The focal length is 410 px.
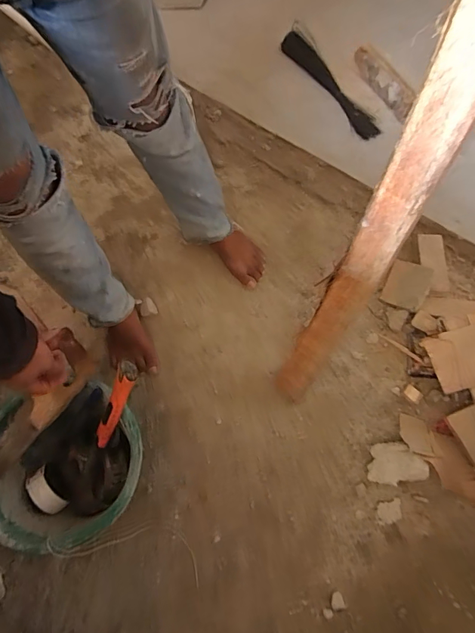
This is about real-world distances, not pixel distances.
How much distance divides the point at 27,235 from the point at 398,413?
0.761 meters

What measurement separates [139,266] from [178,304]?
0.503ft

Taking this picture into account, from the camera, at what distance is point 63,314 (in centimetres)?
98.2

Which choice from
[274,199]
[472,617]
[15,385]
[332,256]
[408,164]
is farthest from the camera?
[274,199]

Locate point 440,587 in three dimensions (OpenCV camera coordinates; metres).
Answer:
(0.370, 0.493, 0.738)

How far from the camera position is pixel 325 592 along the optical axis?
73.2 cm

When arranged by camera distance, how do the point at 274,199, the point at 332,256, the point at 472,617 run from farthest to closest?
the point at 274,199 > the point at 332,256 > the point at 472,617

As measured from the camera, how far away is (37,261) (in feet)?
2.191

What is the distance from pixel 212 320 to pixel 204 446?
0.919ft

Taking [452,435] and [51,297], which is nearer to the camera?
[452,435]

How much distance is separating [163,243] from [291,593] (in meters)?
0.800

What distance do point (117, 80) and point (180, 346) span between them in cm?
53.8

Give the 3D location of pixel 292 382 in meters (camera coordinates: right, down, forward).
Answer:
(0.109, 0.131, 0.801)

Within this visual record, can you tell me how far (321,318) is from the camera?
630 mm

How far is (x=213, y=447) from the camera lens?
83.5 cm

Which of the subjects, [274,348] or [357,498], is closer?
[357,498]

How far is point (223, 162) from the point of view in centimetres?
112.9

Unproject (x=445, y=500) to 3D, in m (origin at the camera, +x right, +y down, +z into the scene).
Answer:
(0.398, 0.353, 0.777)

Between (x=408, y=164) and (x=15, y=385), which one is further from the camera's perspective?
(x=15, y=385)

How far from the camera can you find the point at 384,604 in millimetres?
728

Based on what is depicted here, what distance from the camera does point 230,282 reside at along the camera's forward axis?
100.4 cm

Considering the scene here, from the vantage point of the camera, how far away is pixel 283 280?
988mm

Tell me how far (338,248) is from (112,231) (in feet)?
1.909
